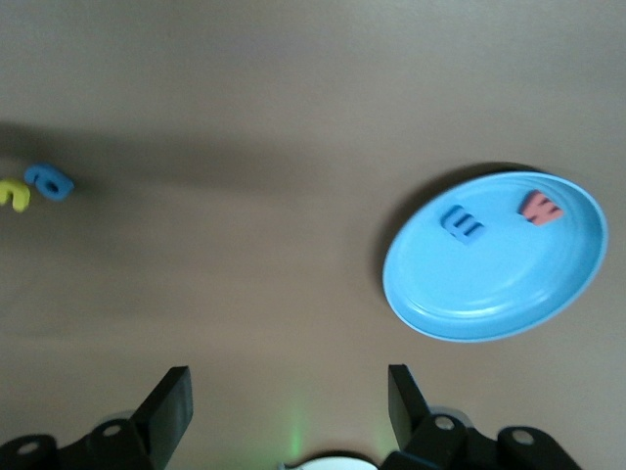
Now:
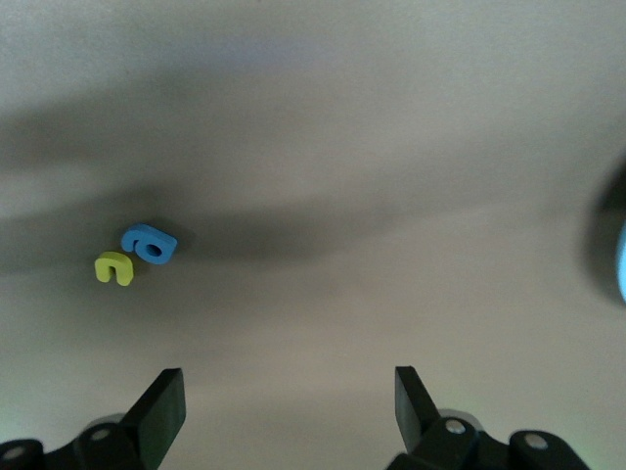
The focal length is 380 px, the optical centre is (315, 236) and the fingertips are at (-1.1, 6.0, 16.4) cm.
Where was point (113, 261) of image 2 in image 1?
[14, 188]
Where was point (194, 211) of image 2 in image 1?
[96, 163]
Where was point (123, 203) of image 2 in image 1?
[33, 142]
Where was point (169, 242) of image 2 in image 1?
[67, 184]
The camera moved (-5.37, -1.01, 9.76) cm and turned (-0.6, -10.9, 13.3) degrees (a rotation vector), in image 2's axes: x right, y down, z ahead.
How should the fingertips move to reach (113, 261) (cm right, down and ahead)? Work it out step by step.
In image 1: (14, 188)
Lens distortion: small
With the camera's turn undone = (14, 188) rotated by (0.6, 10.9, -13.3) degrees = (114, 244)
Disparity in y = 244 - 261 = -17 px
Pixels from centre = 244 - 236 = 8 px
Depth = (focal length * move down - pixels from centre * move ahead) / disparity = (380 * (-1.01) - 8 * 9.76) / (-17) = (-383.8 - 78.08) / (-17) = -461.88 / (-17) = 27.2 cm
Right of the camera = (x - centre x) * depth / focal length = (113 - 315) * 27.2 / 380 = -14.5 cm
Down from the camera = (y - centre y) * depth / focal length = (261 - 236) * 27.2 / 380 = 1.8 cm
Offset = (right, down, depth) - fingertips = (-14.5, 1.8, 27.2) - (-1.1, 6.0, 16.4) = (-13.4, -4.2, 10.8) cm
Would closing now pinch that exact spot? no
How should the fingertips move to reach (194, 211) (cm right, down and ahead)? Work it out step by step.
In image 1: (96, 163)
Lens distortion: small, but the point shifts too little to triangulate reliably
Depth: about 24.6 cm
Right of the camera = (x - centre x) * depth / focal length = (194 - 315) * 24.6 / 380 = -7.8 cm
Down from the camera = (y - centre y) * depth / focal length = (211 - 236) * 24.6 / 380 = -1.6 cm
Offset = (right, down, depth) - fingertips = (-7.8, -1.6, 24.6) - (-1.1, 6.0, 16.4) = (-6.7, -7.6, 8.2) cm
Would closing now pinch that exact spot? no
